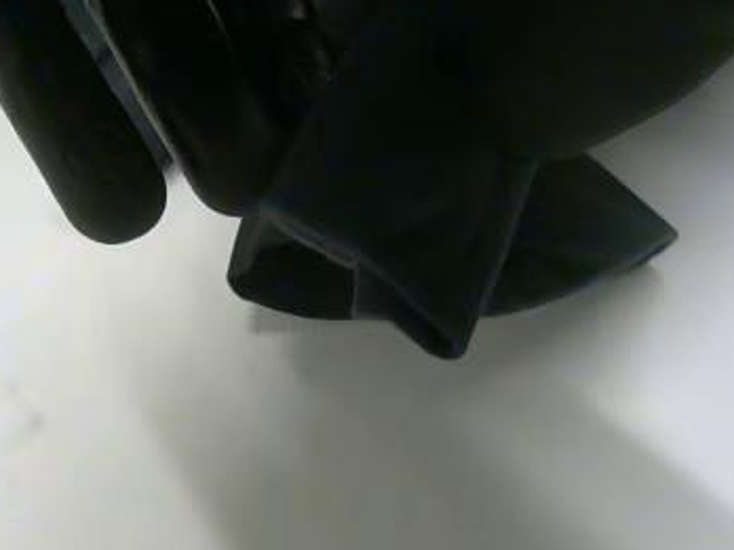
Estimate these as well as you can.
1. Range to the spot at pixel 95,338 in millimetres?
289 mm.
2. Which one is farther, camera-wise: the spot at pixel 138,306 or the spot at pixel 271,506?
The spot at pixel 138,306.
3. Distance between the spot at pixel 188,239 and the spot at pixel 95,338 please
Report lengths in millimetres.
49 mm.
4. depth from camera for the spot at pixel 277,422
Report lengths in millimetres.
240 mm.
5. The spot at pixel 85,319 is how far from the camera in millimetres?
298 mm.
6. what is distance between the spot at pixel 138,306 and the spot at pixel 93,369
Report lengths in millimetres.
27 mm.
